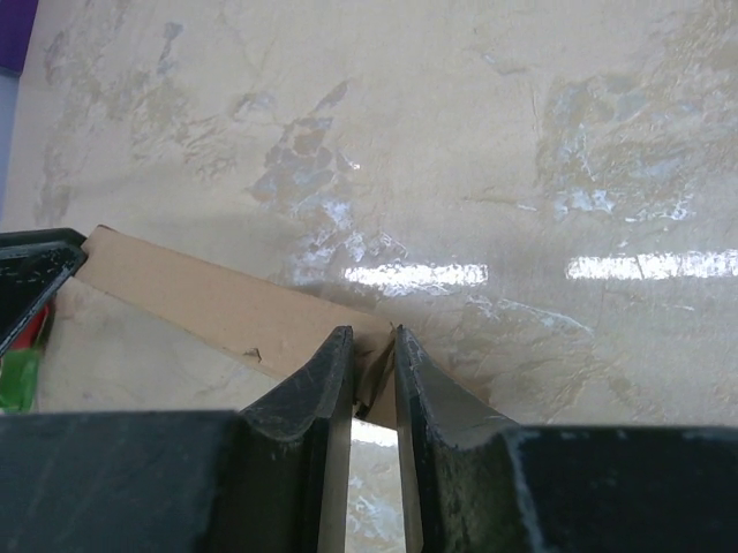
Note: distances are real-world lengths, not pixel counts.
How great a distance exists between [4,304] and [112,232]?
0.062 meters

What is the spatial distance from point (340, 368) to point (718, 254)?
199 millimetres

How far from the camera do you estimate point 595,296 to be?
0.233 m

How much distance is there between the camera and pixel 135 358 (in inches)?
16.73

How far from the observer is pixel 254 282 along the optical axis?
0.184 m

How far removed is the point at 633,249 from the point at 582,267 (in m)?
0.025

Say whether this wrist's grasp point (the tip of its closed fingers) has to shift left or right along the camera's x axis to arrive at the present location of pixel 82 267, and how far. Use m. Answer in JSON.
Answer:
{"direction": "left", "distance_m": 0.155}

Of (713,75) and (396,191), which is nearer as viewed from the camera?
(713,75)

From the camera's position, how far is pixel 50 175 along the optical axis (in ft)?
1.833

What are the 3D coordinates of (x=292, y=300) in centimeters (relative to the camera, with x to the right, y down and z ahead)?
(-3.2, 0.6, 17.1)

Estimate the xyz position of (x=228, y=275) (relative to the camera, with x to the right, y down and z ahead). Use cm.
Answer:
(-6.3, -0.3, 19.2)

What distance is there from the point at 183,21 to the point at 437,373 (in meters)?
0.495

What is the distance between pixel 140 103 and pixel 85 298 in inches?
8.52

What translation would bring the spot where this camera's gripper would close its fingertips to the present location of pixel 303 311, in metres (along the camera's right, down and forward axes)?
(-0.026, -0.008, 0.016)

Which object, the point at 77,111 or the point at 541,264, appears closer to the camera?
the point at 541,264

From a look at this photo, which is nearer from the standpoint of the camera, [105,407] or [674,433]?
[674,433]

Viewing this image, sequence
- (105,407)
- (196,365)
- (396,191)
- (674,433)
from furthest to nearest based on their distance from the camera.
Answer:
(105,407), (196,365), (396,191), (674,433)

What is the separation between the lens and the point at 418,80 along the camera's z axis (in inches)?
11.90

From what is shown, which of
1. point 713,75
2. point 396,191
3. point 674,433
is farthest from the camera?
point 396,191

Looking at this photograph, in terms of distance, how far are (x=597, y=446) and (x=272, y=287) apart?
0.518 feet

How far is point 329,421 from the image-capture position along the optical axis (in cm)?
7.6

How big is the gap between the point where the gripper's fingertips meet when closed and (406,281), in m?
0.142

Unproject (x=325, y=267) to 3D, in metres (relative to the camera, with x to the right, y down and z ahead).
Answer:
(-0.037, -0.011, 0.323)

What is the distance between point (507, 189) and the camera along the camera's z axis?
0.861 ft

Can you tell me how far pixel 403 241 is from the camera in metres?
0.294

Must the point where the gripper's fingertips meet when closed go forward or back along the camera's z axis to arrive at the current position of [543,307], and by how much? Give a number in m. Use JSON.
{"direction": "forward", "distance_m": 0.096}

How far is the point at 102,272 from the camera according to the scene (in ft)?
0.751
